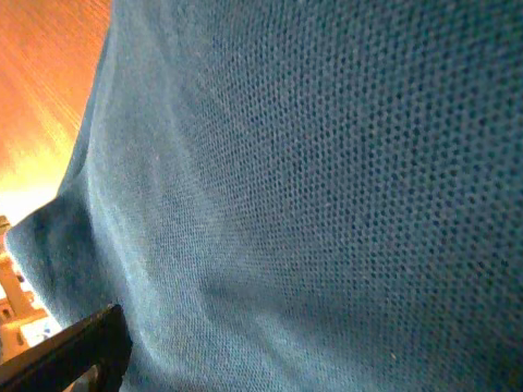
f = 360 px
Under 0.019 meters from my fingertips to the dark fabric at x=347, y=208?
No.
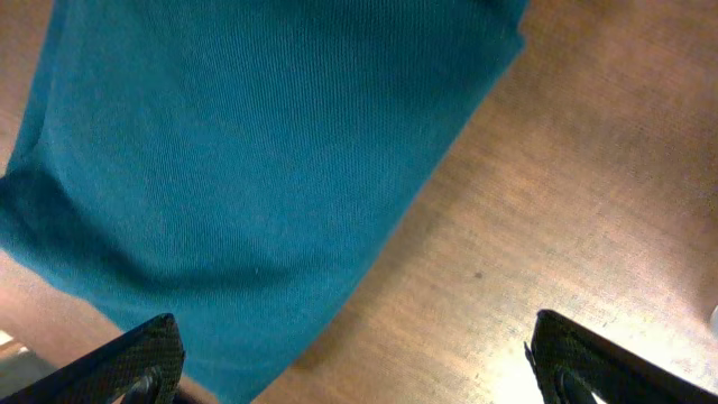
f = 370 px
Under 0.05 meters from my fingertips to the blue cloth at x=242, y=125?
No.
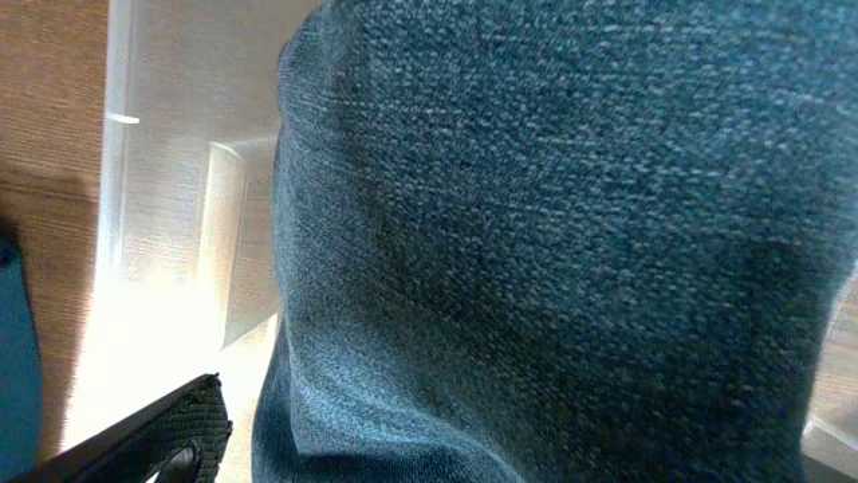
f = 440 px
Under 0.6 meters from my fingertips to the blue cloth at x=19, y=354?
Yes.
